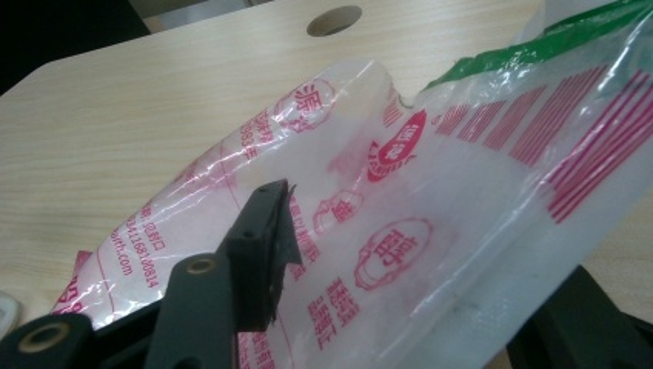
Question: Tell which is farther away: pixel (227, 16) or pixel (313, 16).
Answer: pixel (227, 16)

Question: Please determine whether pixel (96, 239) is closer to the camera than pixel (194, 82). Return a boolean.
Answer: true

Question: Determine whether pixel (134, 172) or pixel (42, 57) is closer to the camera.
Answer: pixel (134, 172)

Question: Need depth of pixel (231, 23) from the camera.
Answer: 37.4 cm

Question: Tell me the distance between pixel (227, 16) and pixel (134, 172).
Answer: 24.7 cm

